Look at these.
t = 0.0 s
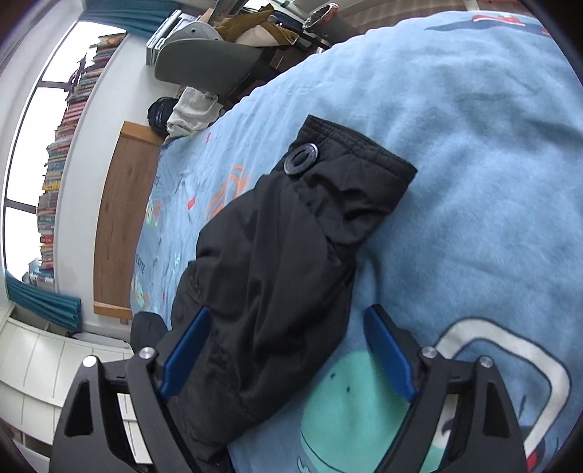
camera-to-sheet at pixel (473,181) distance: 6.4 cm.
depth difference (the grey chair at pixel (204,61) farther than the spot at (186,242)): 25.8 cm.
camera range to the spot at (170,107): 112.0 cm.
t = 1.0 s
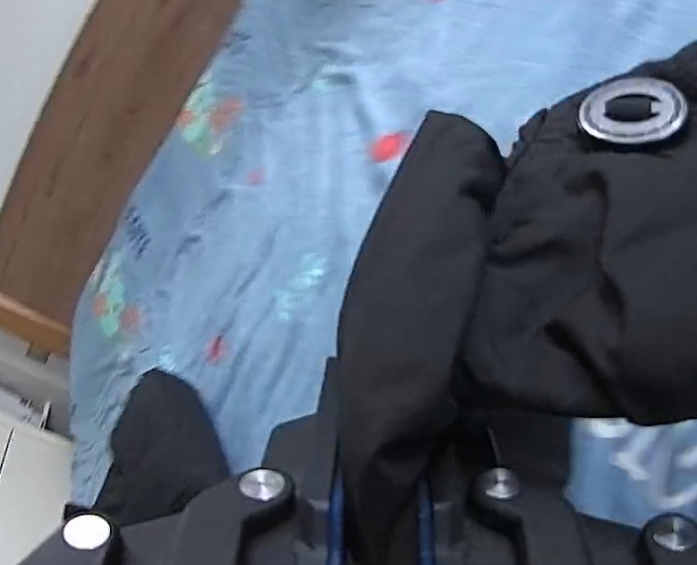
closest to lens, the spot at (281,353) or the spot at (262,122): The spot at (281,353).
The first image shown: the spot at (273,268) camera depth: 9.4 cm.
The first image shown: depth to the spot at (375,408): 7.6 cm.
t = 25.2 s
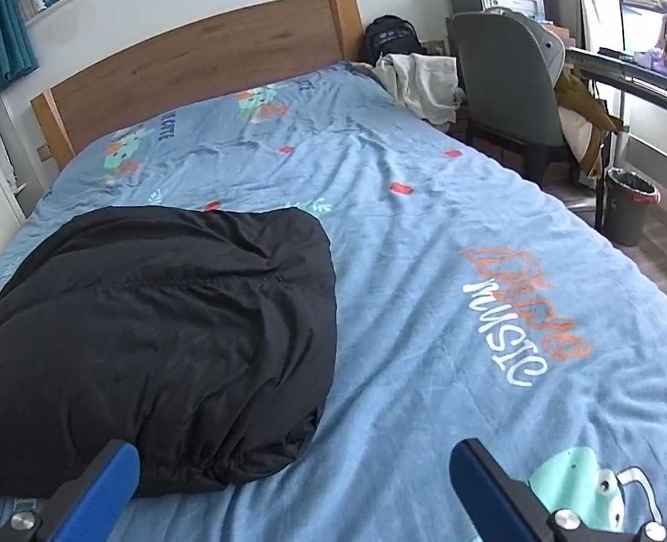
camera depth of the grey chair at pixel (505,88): 102.8 cm.
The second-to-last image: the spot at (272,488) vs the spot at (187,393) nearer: The spot at (272,488).
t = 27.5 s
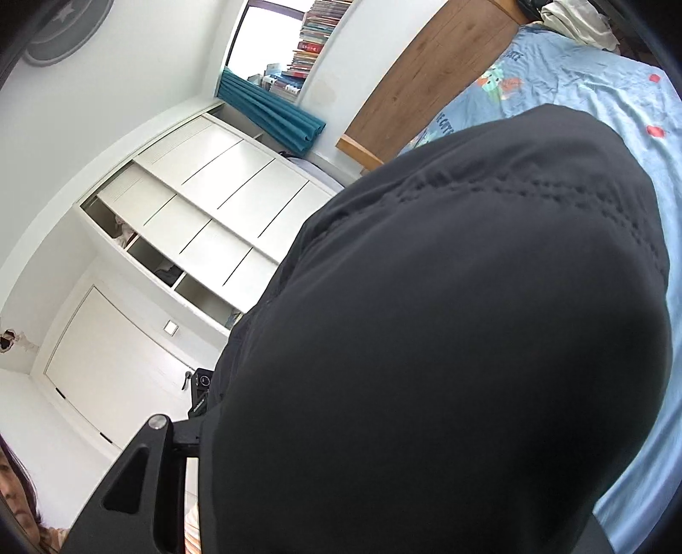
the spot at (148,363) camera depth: 133.7 cm.
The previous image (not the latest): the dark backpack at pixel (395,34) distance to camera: 138.5 cm.
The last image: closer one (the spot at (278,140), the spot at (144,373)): The spot at (144,373).
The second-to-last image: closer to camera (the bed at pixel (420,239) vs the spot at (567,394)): The spot at (567,394).
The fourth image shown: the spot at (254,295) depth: 128.9 cm.
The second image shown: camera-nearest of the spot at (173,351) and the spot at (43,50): The spot at (173,351).
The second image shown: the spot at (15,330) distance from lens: 173.5 cm.
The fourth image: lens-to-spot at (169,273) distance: 114.5 cm.
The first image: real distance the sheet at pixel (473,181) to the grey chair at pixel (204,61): 109.8 cm.
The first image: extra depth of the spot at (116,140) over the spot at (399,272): 102.3 cm.
